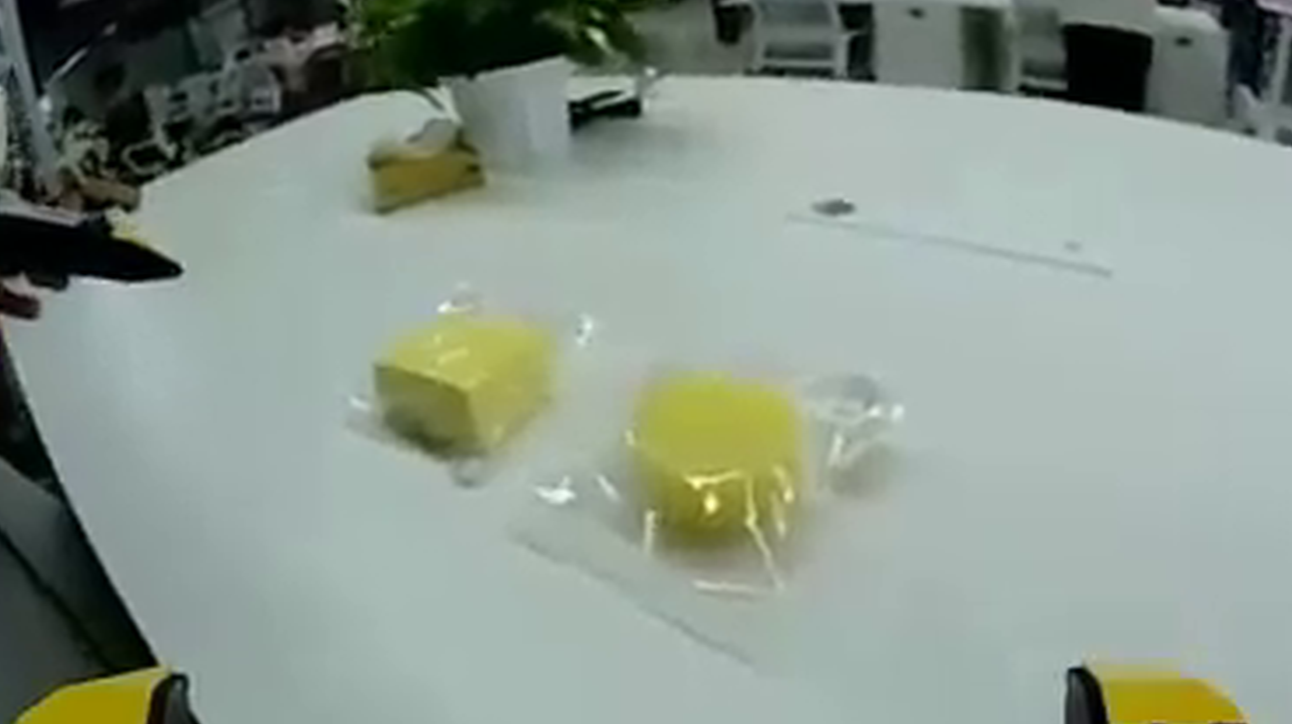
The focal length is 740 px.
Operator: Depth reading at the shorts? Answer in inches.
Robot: I can't tell, because I don't see any shorts.
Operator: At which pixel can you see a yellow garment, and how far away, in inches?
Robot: I don't see any yellow garment in this image.
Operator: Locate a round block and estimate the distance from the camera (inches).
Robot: (716,456), 12.1 in
